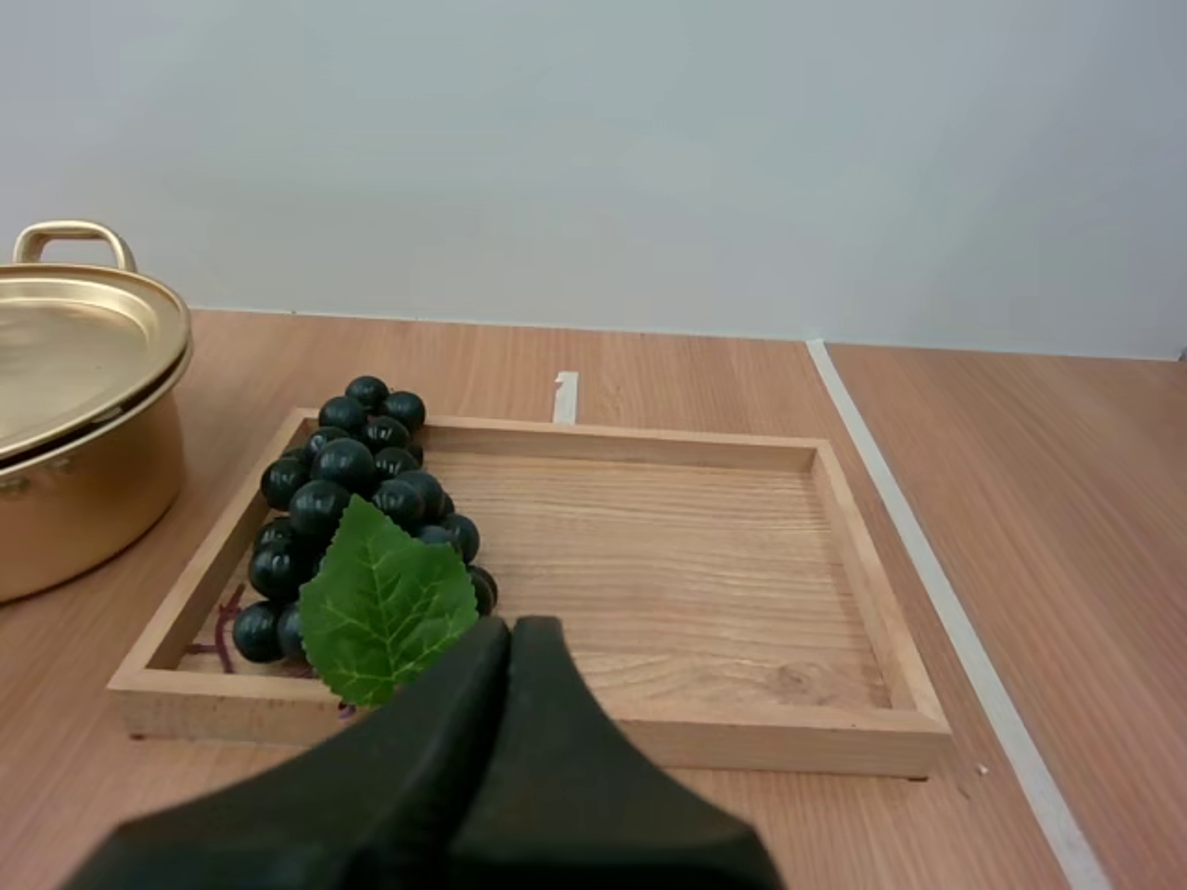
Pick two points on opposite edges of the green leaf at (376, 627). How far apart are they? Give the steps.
True size ≈ 5.0 cm
Opposite edges: (339, 694), (423, 544)
Size in the image = sqrt((423 - 339)^2 + (694 - 544)^2) = 172 px
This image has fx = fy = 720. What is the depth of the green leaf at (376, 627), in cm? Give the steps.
Depth = focal length * true size / size in the image = 720 * 5.0 / 172 = 20.9 cm
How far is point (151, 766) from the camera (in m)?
0.224
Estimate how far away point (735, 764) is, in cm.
23.2
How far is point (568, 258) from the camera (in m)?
0.460
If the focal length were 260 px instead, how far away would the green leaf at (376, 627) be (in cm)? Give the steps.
Depth = focal length * true size / size in the image = 260 * 5.0 / 172 = 7.6 cm
